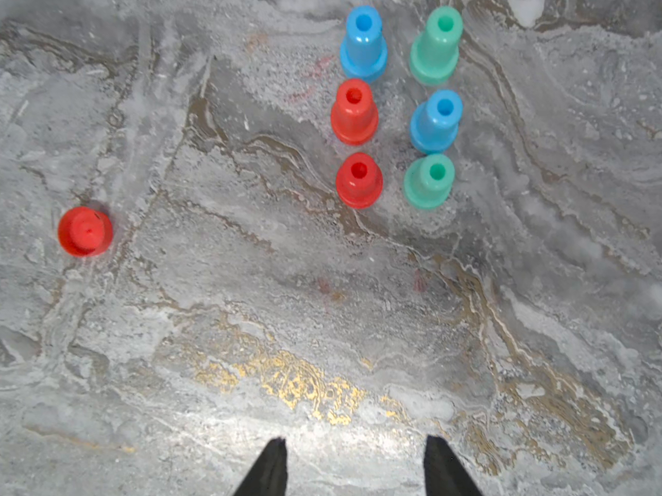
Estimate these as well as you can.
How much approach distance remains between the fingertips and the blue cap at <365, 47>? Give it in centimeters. 13.2 cm
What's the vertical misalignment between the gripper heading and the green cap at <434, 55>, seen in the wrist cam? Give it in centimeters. 9.7 cm up
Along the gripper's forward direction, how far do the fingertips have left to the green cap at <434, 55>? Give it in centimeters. 13.8 cm
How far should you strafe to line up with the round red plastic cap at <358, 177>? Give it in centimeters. 0.2 cm to the left
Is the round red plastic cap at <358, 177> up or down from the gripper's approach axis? up
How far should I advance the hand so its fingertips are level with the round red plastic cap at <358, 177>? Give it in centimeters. 11.1 cm
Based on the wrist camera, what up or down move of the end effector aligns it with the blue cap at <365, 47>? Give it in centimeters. 10.0 cm up
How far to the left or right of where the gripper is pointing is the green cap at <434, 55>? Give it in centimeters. 3.6 cm to the right
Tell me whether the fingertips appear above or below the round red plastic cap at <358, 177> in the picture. below
